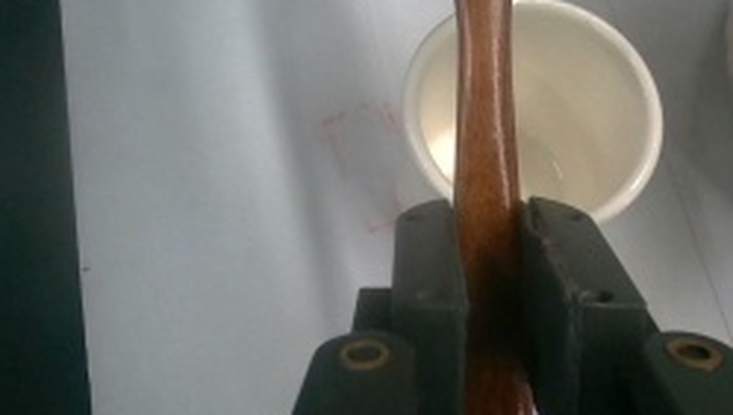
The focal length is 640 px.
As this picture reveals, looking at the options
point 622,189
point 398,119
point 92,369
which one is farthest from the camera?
point 398,119

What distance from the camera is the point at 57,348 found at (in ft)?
0.846

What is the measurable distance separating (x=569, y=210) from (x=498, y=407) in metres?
0.030

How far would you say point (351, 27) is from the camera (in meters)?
0.236

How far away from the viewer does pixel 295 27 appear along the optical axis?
9.29 inches

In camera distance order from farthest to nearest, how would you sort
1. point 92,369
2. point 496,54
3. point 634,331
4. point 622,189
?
point 92,369, point 622,189, point 496,54, point 634,331

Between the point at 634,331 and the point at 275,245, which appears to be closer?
the point at 634,331

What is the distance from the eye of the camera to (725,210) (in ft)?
0.695

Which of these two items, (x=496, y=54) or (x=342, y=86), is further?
(x=342, y=86)

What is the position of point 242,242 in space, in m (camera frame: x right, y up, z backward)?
(-0.039, -0.011, -0.212)

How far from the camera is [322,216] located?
0.704 feet

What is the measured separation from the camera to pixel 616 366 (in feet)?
0.228

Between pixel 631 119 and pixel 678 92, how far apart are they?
0.089 meters

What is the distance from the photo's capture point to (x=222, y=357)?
0.201 meters

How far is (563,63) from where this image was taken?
171mm

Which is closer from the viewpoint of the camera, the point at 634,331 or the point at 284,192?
the point at 634,331

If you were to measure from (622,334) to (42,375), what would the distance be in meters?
0.246

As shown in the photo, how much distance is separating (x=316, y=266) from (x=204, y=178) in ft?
0.158

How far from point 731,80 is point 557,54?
8.6 cm

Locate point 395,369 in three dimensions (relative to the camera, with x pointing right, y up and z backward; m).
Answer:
(0.003, -0.017, -0.067)

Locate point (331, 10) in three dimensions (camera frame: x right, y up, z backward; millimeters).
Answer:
(-12, 72, -238)

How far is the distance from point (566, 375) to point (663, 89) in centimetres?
18.9

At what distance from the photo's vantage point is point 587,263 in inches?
3.06
